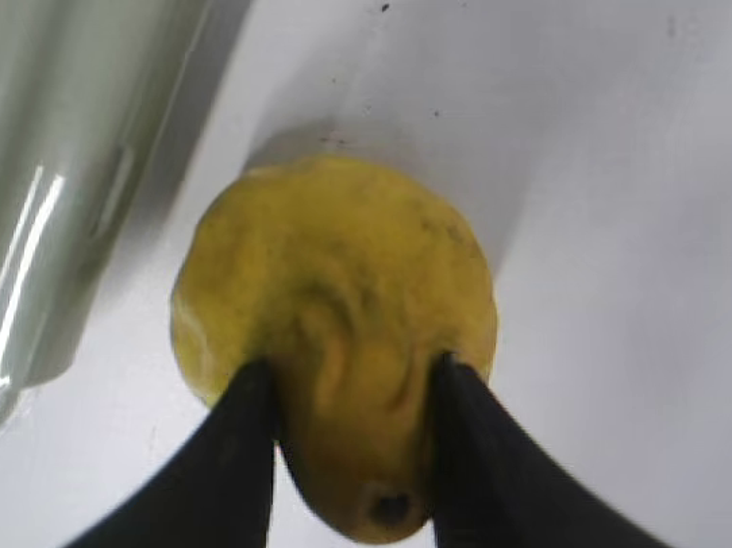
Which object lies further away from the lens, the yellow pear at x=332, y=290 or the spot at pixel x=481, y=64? The spot at pixel x=481, y=64, I'd say.
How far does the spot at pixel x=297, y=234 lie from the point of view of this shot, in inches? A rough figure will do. 5 in, roughly.
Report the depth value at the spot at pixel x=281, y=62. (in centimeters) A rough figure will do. Estimated at 17 cm.
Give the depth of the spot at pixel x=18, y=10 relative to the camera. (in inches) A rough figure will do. Approximately 4 in.
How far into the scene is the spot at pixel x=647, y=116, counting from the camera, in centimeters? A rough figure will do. 17 cm from the camera.
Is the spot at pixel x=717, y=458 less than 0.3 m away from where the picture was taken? Yes.
